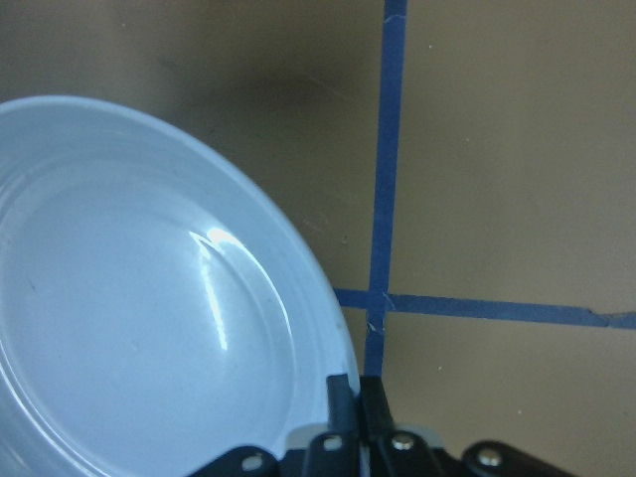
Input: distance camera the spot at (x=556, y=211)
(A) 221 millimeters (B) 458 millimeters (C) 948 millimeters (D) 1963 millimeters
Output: (A) 221 millimeters
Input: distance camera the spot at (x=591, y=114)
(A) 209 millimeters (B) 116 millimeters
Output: (A) 209 millimeters
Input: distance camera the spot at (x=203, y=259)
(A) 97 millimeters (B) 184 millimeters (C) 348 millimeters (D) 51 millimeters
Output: (B) 184 millimeters
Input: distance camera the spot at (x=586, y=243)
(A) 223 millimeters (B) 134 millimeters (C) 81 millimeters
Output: (A) 223 millimeters
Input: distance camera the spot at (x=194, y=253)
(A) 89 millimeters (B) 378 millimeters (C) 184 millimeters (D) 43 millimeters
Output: (C) 184 millimeters
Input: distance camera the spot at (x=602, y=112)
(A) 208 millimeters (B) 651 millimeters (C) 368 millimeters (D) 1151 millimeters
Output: (A) 208 millimeters
